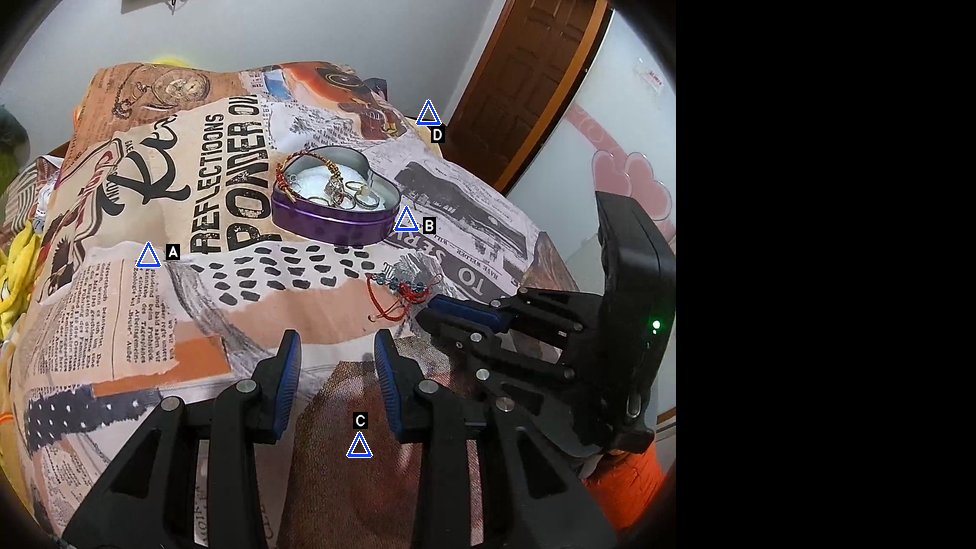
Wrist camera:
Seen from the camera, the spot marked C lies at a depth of 110 mm.
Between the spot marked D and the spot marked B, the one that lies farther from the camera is the spot marked D.
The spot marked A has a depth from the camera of 135 mm.
